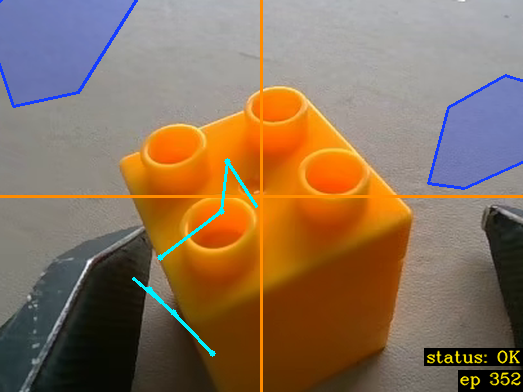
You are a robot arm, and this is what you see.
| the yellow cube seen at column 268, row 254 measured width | 3.4 cm. |
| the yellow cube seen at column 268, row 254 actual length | 4.9 cm. |
